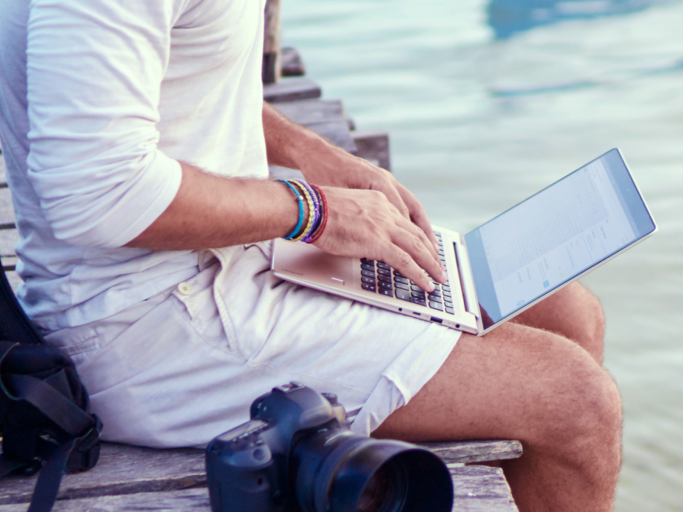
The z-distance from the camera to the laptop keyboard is 49.9 in.
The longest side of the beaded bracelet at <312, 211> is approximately 2.5 in.
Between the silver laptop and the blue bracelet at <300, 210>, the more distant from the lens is the silver laptop.
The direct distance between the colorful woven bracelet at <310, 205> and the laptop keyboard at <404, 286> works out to 6.1 in.
